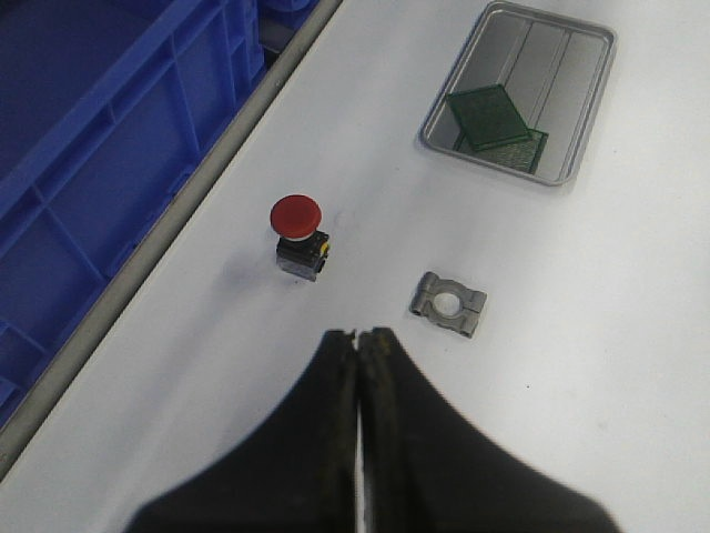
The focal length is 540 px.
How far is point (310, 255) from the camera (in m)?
0.433
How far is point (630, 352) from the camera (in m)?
0.425
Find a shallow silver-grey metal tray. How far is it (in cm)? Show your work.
Position in the image: (550, 60)
Edges: (454, 67), (595, 112)
Span in pixels = √((595 − 454)² + (112 − 67)²) = 148 px
Actual span ≈ 15.0 cm
Depth = focal length × actual span / span in pixels = 540 × 15.0 / 148 = 54.7 cm
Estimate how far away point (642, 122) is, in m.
0.545
